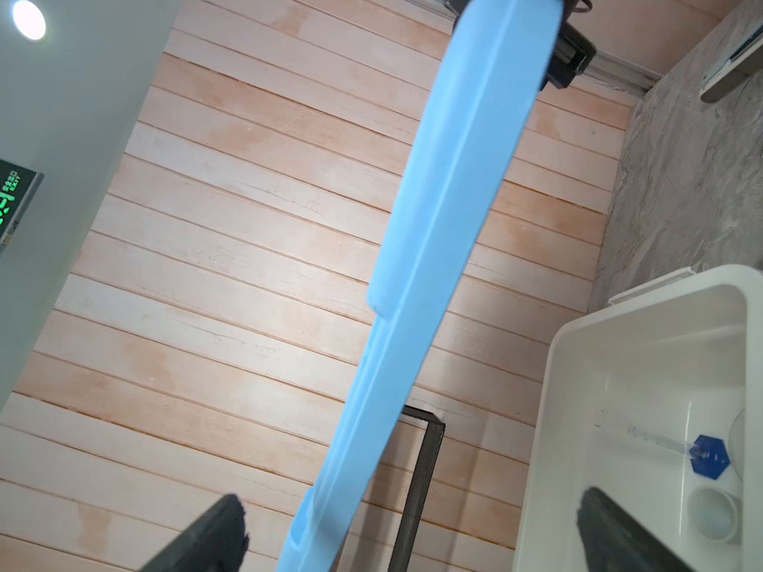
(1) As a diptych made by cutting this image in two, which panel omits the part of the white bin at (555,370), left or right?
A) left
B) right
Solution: A
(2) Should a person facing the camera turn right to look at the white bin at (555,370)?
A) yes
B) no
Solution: B
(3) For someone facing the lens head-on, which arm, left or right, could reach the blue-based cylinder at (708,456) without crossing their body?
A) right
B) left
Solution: B
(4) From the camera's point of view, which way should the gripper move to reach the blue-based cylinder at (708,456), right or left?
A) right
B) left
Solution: A
